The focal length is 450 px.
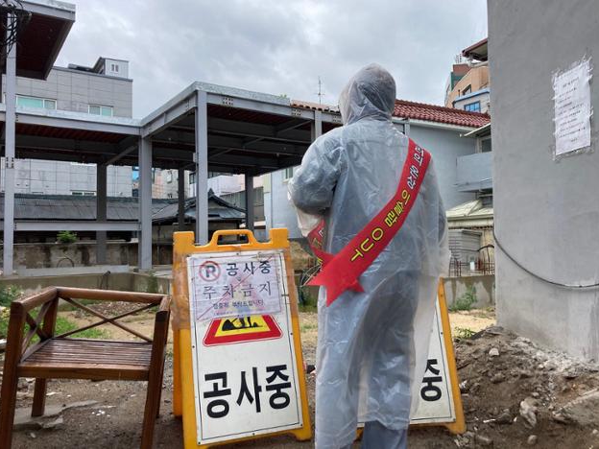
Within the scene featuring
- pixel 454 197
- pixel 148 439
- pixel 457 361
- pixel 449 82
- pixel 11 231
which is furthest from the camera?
pixel 449 82

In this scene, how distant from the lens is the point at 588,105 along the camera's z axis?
9.13ft

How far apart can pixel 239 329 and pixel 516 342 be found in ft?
6.87

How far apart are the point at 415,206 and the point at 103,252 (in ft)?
36.3

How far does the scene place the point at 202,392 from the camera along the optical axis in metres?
2.34

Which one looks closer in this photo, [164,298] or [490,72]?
[164,298]

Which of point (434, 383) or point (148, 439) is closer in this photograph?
point (148, 439)

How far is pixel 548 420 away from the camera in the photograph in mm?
2441

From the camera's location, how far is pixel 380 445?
1958 mm

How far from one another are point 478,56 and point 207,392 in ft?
20.0

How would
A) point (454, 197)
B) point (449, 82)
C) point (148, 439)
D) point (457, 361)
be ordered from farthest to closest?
point (449, 82) → point (454, 197) → point (457, 361) → point (148, 439)

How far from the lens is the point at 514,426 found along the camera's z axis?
253 cm

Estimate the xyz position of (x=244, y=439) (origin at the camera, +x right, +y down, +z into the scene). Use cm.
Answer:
(-29, 112, 235)

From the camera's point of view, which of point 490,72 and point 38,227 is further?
point 38,227

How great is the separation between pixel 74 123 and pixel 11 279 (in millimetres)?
3322

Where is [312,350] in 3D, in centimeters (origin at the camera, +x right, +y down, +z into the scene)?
(14, 131, 471)

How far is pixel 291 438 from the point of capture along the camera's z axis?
2522mm

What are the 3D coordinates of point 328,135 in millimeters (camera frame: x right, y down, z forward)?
(136, -412, 2101)

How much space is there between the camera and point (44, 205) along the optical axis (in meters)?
16.7

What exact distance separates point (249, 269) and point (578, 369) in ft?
6.81

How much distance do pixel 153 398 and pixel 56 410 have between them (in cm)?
116

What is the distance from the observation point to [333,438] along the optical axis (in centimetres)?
186

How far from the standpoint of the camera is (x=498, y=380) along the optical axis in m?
2.91
